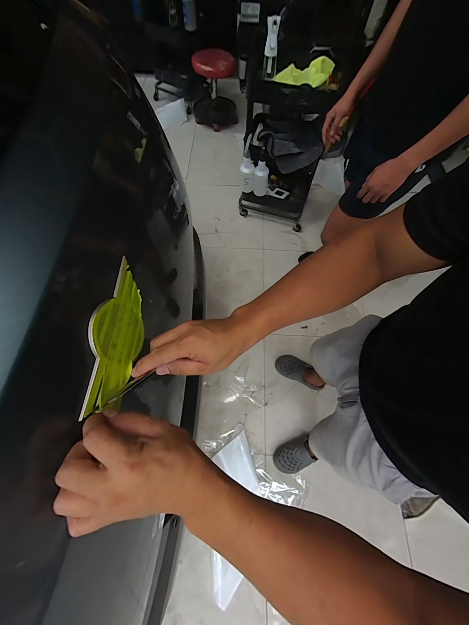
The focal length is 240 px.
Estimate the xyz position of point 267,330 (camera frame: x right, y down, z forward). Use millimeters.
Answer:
(45, 24, 325)

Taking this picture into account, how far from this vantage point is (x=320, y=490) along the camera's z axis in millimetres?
1056

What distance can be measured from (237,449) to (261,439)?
0.421 ft

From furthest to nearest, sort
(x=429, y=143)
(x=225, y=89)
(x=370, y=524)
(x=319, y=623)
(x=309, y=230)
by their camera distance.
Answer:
(x=225, y=89), (x=309, y=230), (x=370, y=524), (x=429, y=143), (x=319, y=623)

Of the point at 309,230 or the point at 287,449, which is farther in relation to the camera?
the point at 309,230

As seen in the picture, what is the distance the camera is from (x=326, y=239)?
102.5 cm

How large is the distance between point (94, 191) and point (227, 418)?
1.043 metres

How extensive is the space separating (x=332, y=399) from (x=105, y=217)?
1.227 metres

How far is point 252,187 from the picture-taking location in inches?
55.12

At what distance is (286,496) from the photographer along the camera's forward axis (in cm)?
104.5

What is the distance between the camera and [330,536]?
0.789ft

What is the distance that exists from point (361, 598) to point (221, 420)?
38.93 inches

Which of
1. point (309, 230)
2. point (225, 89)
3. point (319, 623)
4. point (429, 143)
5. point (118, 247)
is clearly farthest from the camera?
point (225, 89)

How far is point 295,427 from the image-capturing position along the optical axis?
1.163 m

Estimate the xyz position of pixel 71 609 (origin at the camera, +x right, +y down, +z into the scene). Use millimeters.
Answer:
(-499, 911, 731)

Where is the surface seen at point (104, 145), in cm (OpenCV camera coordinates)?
(-35.3, -45.3, 64.7)

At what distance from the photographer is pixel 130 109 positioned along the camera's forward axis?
0.588 meters

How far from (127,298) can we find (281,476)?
1138mm

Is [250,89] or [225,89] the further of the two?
[225,89]

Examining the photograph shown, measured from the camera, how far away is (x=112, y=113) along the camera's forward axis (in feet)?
1.957

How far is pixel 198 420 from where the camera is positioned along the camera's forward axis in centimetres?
112.2

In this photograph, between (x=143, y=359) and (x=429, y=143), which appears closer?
(x=143, y=359)

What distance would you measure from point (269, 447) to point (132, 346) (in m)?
1.053
